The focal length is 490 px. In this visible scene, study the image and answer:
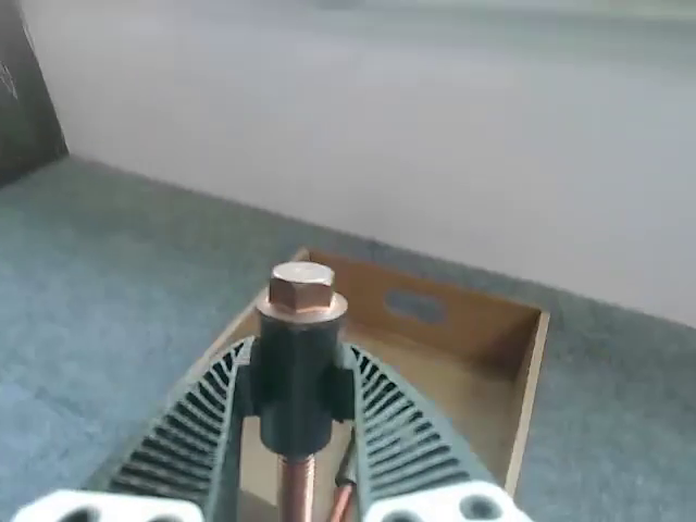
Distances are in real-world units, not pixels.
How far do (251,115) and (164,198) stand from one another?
17.5 centimetres

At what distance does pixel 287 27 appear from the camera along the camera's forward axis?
0.41 m

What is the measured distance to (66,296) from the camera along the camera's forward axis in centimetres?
45.3

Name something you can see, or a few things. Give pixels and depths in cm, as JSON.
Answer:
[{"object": "dark panel", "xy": [22, 98], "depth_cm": 58.4}, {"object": "pale wall", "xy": [457, 143], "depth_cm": 40.0}]

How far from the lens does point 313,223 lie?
52.9 cm

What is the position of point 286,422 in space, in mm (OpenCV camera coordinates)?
(-17, 39, 119)

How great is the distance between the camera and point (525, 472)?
300 mm

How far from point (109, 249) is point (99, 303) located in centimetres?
8.4

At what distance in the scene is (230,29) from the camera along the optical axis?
1.440 feet

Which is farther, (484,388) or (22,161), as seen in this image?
(22,161)

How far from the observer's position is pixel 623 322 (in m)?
0.40

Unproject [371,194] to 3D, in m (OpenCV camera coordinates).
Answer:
(0.015, -0.064, 0.469)

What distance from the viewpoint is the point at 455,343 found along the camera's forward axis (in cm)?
36.6

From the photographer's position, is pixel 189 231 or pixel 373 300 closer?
pixel 373 300

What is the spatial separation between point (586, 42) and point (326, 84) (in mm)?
204

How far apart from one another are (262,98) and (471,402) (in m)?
0.33

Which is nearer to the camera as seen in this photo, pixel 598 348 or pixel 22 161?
pixel 598 348

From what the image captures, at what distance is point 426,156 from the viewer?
41.9cm
